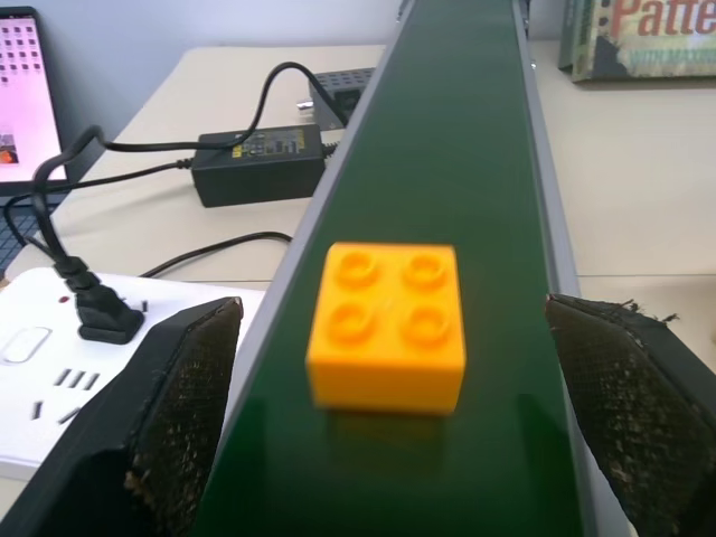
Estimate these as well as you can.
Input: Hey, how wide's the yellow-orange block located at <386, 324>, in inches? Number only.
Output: 1.3
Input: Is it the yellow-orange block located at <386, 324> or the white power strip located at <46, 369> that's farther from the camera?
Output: white power strip
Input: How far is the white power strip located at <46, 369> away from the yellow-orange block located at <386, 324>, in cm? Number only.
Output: 16.9
